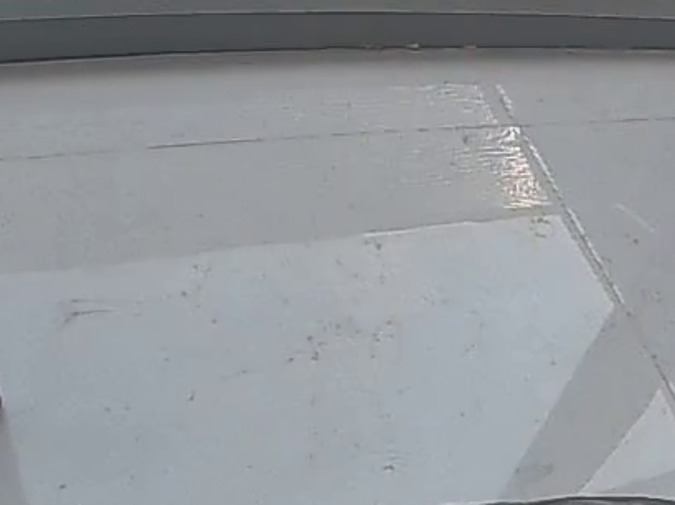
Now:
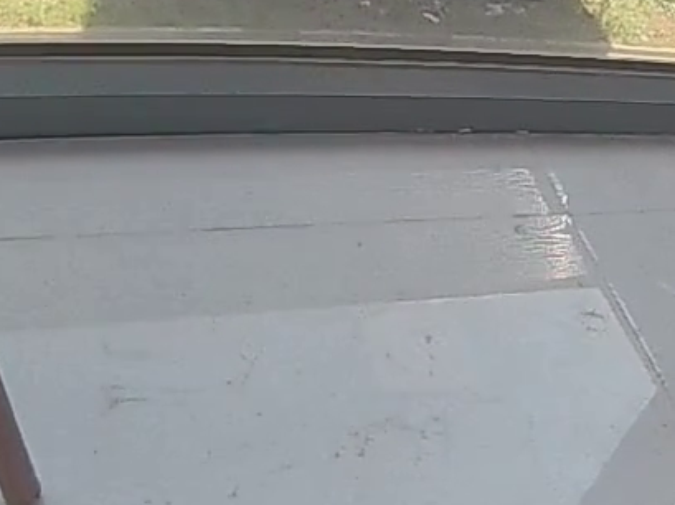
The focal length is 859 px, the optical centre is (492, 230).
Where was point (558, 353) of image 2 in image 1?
[510, 264]
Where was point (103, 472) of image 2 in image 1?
[66, 386]
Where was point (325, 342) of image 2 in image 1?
[281, 256]
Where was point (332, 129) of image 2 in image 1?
[285, 51]
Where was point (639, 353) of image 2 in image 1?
[589, 264]
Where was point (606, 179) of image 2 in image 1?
[557, 97]
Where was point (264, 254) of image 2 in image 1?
[220, 173]
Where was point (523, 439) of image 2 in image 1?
[476, 346]
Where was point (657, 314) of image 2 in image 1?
[607, 226]
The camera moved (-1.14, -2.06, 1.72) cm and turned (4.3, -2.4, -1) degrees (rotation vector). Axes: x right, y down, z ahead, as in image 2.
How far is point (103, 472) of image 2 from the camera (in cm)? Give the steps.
Match in image 1: (66, 386)
Lens distortion: too large to triangulate
Depth ~ 58.8 cm
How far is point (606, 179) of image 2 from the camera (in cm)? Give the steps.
Match in image 1: (557, 97)
Lens distortion: small
With the camera's turn undone = (557, 97) rotated by (-4.3, 2.4, 1) degrees = (594, 163)
Parallax in y = 163 - 179 = -16 px
Pixels from centre = 163 - 230 = -67 px
Depth = (focal length * move down - pixels from centre * move ahead) / parallax = (859 * (-2.06) - (-67) * 1.72) / (-16) = (-1769.54 - (-115.24)) / (-16) = -1654.3 / (-16) = 103.4 cm
